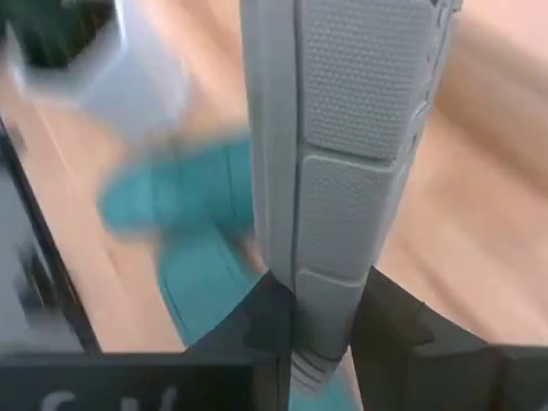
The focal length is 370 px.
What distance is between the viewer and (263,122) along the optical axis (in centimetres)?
6.1

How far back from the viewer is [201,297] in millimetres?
350

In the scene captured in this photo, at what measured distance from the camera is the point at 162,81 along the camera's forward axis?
1.454 ft

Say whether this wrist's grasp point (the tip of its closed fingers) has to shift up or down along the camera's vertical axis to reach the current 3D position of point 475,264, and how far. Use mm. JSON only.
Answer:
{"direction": "down", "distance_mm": 37}

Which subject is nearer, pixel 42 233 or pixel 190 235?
pixel 190 235

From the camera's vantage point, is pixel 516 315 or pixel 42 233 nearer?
pixel 516 315

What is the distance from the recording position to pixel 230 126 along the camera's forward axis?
1.541ft

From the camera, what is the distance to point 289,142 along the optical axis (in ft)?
0.197

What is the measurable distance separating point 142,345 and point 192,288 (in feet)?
0.379

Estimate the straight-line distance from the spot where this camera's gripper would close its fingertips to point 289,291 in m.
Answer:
0.027

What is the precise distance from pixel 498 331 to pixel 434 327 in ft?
1.067

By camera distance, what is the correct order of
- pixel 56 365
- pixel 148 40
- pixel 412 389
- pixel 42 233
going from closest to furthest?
pixel 56 365, pixel 412 389, pixel 148 40, pixel 42 233

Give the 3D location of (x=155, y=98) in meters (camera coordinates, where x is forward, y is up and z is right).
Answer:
(0.426, 0.121, -0.134)

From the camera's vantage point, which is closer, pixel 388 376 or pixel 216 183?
pixel 388 376

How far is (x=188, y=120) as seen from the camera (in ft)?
1.610

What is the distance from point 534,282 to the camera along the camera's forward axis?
32.9 cm

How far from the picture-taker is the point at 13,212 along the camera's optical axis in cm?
52.4

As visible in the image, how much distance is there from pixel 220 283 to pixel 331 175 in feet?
0.999

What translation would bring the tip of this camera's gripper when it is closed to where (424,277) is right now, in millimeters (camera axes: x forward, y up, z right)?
(246, -51, 132)

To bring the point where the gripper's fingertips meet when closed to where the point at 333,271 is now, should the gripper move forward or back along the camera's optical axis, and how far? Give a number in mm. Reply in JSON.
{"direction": "back", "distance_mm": 35}

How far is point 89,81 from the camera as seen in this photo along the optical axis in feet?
1.150

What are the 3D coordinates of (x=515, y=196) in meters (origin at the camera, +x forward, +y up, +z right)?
(0.358, 0.009, 0.240)

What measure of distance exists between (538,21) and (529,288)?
29.3cm

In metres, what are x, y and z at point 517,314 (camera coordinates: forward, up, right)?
(0.324, -0.099, 0.221)

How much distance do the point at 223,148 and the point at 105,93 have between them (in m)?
0.125

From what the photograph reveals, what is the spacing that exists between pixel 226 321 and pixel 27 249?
21.05 inches

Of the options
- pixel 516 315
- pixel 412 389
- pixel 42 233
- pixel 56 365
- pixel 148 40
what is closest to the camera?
pixel 56 365
